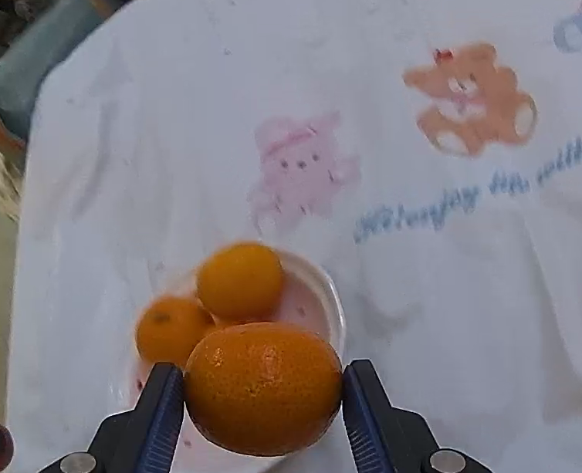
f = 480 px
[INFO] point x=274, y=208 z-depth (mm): 418
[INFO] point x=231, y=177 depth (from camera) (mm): 467
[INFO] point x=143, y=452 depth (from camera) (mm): 77
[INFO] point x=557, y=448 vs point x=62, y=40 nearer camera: point x=557, y=448
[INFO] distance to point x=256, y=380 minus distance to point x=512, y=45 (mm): -272
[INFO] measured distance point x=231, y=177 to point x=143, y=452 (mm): 403
